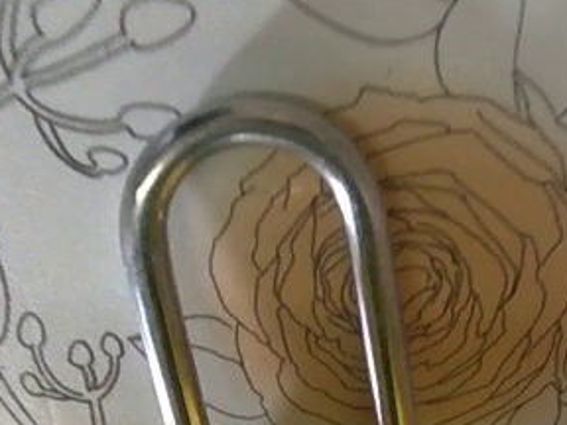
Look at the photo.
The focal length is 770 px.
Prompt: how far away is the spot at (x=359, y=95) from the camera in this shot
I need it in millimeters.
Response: 69

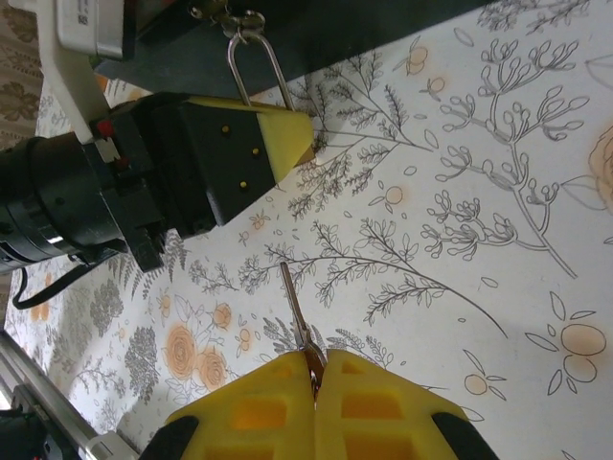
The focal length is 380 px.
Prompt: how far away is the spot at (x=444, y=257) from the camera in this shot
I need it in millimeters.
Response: 164

